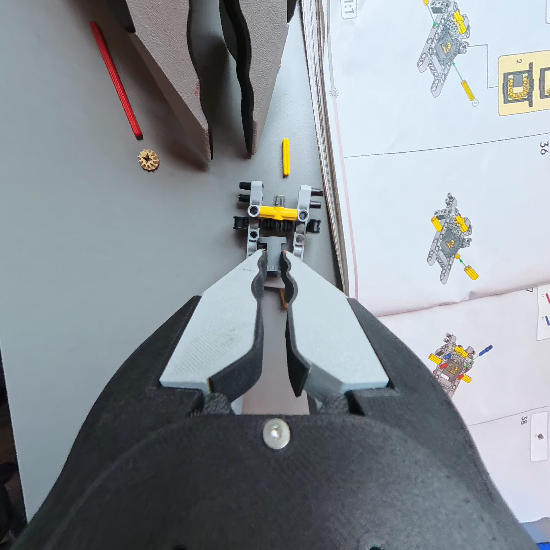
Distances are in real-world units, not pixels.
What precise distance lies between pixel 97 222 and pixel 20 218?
0.05 m

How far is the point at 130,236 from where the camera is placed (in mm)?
164

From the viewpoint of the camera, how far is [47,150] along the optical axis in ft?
0.49

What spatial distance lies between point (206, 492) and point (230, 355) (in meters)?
0.03

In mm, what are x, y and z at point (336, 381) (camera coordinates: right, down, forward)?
(17, 30, 64)

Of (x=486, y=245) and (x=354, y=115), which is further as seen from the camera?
(x=486, y=245)

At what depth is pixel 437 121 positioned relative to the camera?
165mm

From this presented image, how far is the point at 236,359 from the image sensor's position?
2.75 inches

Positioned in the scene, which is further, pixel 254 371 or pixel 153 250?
pixel 153 250

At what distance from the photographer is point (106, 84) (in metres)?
0.15

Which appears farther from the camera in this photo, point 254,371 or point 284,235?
point 284,235

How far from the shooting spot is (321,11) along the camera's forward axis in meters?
0.14

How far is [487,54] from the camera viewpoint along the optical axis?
162 mm

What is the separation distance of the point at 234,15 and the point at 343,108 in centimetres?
8.0

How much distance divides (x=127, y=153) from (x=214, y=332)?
0.487 feet

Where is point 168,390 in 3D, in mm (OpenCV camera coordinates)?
(-29, 31, 62)

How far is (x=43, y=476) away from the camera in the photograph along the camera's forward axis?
0.19 m

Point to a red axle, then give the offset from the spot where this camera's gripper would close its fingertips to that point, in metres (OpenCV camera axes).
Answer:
(115, 80), offset (-0.098, -0.107, -0.010)
